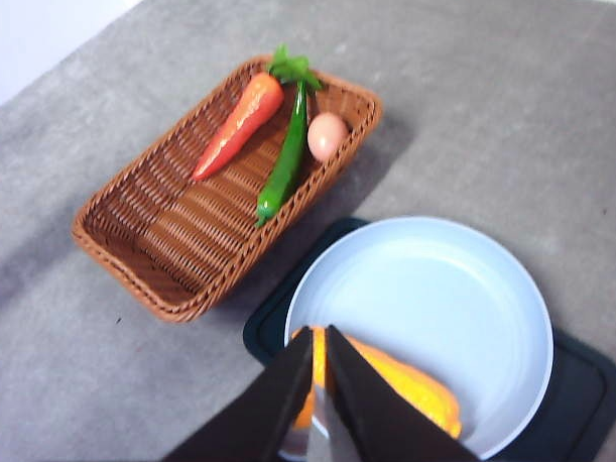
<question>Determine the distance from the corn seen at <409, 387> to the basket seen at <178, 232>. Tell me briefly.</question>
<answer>Somewhere around 11.5 inches.</answer>
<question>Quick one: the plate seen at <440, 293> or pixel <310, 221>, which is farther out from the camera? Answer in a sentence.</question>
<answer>My answer is pixel <310, 221>.</answer>
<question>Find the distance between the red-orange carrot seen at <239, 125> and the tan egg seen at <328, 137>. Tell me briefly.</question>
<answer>Somewhere around 4.1 inches.</answer>
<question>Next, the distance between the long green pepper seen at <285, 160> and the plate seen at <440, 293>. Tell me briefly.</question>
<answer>About 7.9 inches apart.</answer>
